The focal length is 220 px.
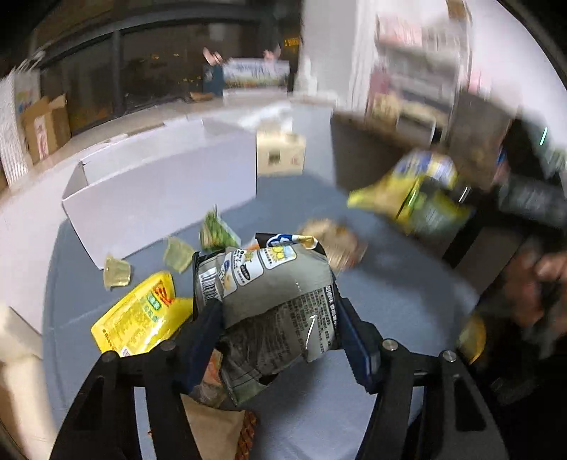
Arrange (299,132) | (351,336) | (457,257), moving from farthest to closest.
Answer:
(457,257), (299,132), (351,336)

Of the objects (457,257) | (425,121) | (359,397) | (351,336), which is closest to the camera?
(351,336)

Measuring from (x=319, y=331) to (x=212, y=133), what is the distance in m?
0.429

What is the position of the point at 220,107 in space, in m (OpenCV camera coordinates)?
(-0.154, -0.359, 0.472)

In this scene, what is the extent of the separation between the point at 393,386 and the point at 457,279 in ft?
1.081

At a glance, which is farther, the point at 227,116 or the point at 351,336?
the point at 227,116

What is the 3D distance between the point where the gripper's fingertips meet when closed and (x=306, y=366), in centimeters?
9.4

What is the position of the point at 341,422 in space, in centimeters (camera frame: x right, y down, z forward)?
(5.4, 15.5, 13.7)

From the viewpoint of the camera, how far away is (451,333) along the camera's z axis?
0.195 metres

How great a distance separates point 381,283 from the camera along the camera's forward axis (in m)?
0.252

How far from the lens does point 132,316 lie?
0.594 feet

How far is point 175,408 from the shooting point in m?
0.043

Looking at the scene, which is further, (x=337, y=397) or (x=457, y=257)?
(x=457, y=257)

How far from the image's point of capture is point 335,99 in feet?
2.091

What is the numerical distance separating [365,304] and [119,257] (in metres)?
0.329

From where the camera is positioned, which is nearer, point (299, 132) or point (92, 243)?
point (92, 243)

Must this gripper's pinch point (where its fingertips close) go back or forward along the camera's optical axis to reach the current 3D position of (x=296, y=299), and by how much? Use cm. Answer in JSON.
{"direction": "back", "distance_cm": 3.4}

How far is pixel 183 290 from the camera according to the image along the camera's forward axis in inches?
9.00

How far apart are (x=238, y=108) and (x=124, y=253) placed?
41.3 cm

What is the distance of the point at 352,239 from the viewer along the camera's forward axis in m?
0.281

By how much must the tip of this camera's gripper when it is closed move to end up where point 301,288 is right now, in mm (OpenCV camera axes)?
(10, -15, -32)

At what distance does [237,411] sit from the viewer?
0.138 meters

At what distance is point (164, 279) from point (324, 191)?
12.56 inches

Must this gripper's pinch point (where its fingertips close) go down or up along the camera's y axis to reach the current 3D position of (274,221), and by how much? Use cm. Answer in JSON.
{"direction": "up", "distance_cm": 7.0}

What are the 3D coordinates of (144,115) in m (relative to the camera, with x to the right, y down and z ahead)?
(-0.423, -0.405, 0.495)

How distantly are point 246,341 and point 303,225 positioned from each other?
0.245 metres

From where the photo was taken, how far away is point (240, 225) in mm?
316
